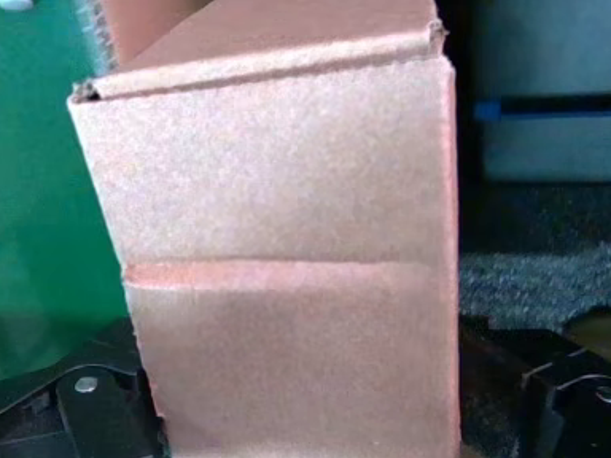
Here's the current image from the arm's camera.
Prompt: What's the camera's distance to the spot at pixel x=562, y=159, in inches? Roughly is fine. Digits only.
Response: 14

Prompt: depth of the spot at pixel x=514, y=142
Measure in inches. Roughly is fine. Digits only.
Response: 15

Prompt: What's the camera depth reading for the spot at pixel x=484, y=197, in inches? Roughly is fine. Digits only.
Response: 15

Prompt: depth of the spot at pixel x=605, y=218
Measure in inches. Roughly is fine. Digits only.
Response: 14

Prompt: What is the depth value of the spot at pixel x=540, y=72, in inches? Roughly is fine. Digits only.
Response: 14

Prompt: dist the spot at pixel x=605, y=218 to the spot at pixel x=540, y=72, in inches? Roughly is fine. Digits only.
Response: 3

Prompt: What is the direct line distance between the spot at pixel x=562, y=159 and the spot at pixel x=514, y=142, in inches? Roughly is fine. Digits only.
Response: 1

